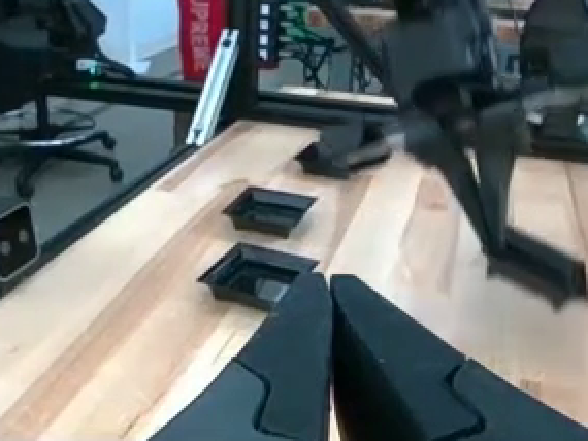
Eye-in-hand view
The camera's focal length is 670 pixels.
### Let me check the distance from the spot at x=277, y=95 to the spot at x=128, y=437.
[A] 604 millimetres
[B] 279 millimetres
[C] 129 millimetres
A

### Given the spot at x=58, y=264 and the spot at x=128, y=437, return the one closer to the camera.
[A] the spot at x=128, y=437
[B] the spot at x=58, y=264
A

### Less than 730 millimetres between the lens and the spot at x=124, y=328?
[A] Yes
[B] No
A

### The spot at x=419, y=42 — depth?
[A] 372 millimetres
[B] 209 millimetres
A

### What's the straight distance from the spot at x=419, y=42 over to the spot at x=58, y=264?
[A] 287 millimetres
[B] 591 millimetres
A

### the depth at the spot at x=194, y=285?
[A] 102 millimetres
[B] 216 millimetres
[C] 456 millimetres
C

